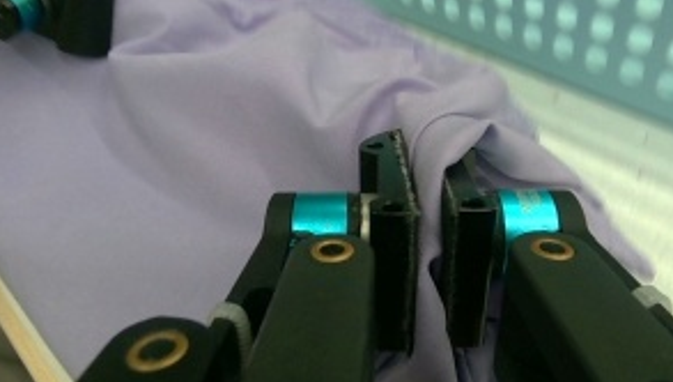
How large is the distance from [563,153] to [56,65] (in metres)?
0.189

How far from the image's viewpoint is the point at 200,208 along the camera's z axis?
5.79 inches

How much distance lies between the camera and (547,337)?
0.061m

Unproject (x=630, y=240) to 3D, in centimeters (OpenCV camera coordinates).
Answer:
(10.4, 1.7, 16.8)

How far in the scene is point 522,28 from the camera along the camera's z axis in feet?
0.710

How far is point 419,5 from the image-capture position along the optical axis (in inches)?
10.08

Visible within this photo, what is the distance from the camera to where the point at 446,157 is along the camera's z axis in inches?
3.82

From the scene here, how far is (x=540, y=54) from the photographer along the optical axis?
0.218m

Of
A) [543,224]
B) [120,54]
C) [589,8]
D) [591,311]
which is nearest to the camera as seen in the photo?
[591,311]

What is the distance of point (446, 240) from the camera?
0.089m

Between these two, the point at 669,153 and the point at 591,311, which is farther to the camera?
the point at 669,153

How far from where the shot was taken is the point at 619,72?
195mm

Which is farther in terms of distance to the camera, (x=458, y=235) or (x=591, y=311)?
(x=458, y=235)

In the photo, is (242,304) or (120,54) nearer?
(242,304)

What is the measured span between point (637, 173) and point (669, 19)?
0.187 feet

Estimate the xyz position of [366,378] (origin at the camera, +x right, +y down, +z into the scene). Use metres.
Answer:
(0.003, 0.020, 0.053)

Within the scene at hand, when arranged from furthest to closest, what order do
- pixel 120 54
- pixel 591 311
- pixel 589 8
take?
pixel 589 8 > pixel 120 54 > pixel 591 311

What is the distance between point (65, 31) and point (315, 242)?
0.131 m

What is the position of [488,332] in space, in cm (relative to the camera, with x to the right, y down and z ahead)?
(2.8, 2.6, 9.0)

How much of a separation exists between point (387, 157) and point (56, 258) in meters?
0.117

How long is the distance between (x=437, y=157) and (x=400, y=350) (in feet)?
0.123

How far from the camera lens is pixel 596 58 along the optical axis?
198mm
